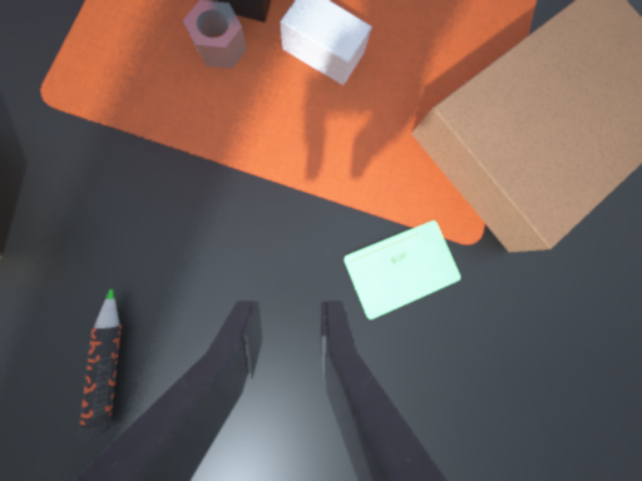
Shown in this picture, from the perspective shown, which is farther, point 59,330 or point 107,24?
point 107,24

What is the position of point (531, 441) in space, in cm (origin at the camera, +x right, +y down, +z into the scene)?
(17.0, 16.3, 19.8)

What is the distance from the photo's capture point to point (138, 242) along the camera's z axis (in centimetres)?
18.9

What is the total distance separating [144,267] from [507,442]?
318 mm

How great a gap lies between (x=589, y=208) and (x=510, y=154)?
0.071 metres

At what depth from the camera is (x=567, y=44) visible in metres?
0.196

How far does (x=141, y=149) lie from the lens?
19.7 centimetres

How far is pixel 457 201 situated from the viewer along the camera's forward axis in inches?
8.39

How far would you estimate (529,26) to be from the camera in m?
0.239

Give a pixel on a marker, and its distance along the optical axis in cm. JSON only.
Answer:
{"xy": [100, 372], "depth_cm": 16.5}

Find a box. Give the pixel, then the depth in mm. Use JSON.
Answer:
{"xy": [546, 124], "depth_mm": 186}

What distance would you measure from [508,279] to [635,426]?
0.161 m

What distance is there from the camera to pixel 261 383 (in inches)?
7.31

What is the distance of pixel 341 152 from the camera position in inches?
8.23

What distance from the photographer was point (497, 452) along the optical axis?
0.195 m

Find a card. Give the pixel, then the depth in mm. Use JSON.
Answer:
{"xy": [401, 269], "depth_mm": 202}

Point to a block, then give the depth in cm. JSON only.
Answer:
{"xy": [325, 36], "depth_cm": 19.1}

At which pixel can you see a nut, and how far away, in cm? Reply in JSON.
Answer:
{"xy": [212, 25], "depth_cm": 20.3}

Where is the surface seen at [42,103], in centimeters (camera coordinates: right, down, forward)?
(-22.2, -10.9, 19.5)

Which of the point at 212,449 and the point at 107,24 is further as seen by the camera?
the point at 107,24

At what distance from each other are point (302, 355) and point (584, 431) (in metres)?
0.243
